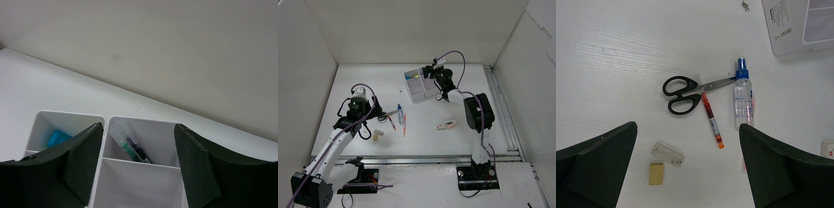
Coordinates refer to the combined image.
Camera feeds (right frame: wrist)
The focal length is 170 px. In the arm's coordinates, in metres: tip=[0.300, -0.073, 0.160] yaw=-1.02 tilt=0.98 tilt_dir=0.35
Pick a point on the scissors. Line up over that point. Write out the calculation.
Scissors: pixel (682, 93)
Going straight down, the gripper lands at: (665, 122)
Offset right in the image ≈ 0.024 m
Offset up in the image ≈ 0.047 m
Image right, in the arm's axes = (cos(yaw), sin(yaw)) = (cos(-1.02), sin(-1.02)) = (0.523, -0.852)
Image up, in the arm's axes = (-sin(yaw), cos(yaw)) = (0.852, 0.523)
Move = offset right × image right + offset up × image up = 0.024 × (0.523, -0.852) + 0.047 × (0.852, 0.523) = (0.053, 0.004) m
Goal = tip + move = (0.300, -0.073) + (0.053, 0.004) = (0.353, -0.069) m
Distance to move = √(0.053² + 0.004²) = 0.053 m
Lined up already (within 0.02 m)? 0.053 ≥ 0.02, so no
